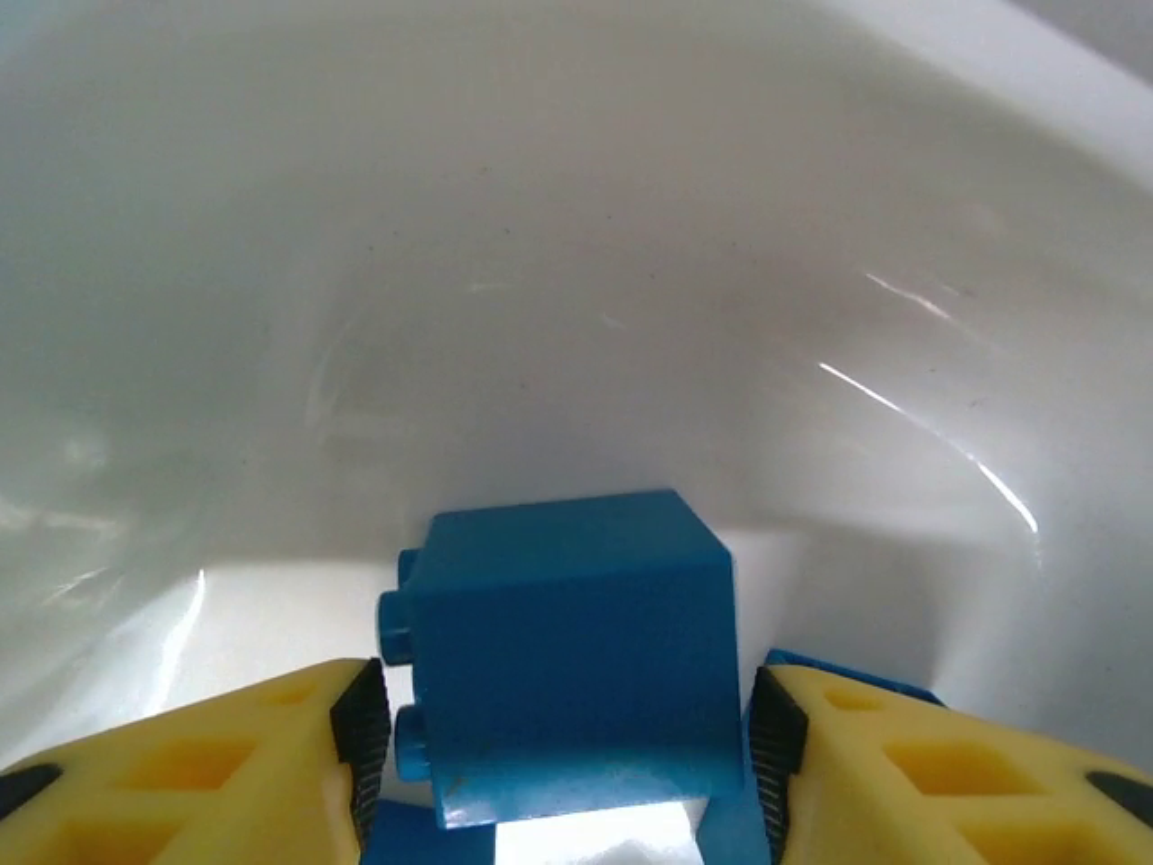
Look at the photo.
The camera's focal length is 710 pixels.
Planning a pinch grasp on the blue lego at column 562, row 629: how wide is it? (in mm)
38
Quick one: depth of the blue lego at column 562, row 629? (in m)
0.083
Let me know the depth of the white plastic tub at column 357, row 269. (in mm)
100
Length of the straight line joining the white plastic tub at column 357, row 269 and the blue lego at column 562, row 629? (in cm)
5.7
